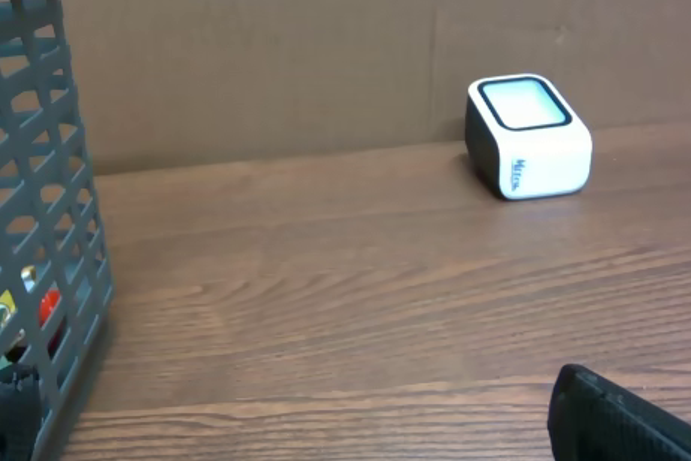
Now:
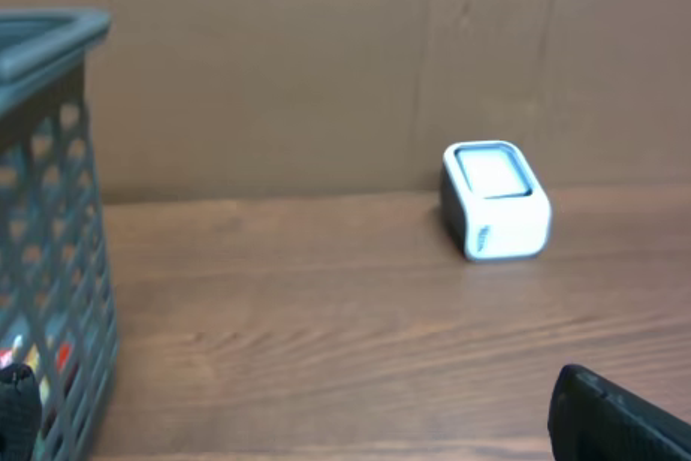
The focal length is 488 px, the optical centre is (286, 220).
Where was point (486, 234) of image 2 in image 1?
[521, 169]
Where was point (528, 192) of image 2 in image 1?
[565, 121]
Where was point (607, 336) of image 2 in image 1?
[673, 264]
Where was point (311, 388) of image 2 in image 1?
[333, 332]
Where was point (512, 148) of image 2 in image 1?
[542, 81]
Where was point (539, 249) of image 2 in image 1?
[581, 185]
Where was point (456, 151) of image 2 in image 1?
[481, 86]
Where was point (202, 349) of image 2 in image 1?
[209, 300]
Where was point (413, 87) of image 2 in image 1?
[429, 24]
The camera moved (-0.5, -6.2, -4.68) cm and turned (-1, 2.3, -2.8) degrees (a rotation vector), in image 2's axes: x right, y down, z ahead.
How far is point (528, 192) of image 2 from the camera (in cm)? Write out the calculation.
Match in image 1: (565, 121)
Lens distortion: small
With the camera's turn undone = (565, 121) rotated by (1, -2.3, 2.8) degrees = (545, 127)
Parallax in y = 127 - 192 = -65 px
Pixels from centre = 127 - 220 = -93 px
Depth = (focal length * move down - pixels from centre * move ahead) / parallax = (488 * (-6.2) - (-93) * (-4.68)) / (-65) = (-3025.6 - 435.24) / (-65) = -3460.84 / (-65) = 53.2 cm
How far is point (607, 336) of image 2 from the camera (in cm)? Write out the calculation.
Match in image 1: (673, 264)
Lens distortion: small
With the camera's turn undone = (673, 264) rotated by (1, -2.3, 2.8) degrees = (639, 272)
Parallax in y = 272 - 336 = -64 px
Pixels from centre = 272 - 220 = 52 px
Depth = (focal length * move down - pixels from centre * move ahead) / parallax = (488 * (-6.2) - 52 * (-4.68)) / (-64) = (-3025.6 - (-243.36)) / (-64) = -2782.24 / (-64) = 43.5 cm
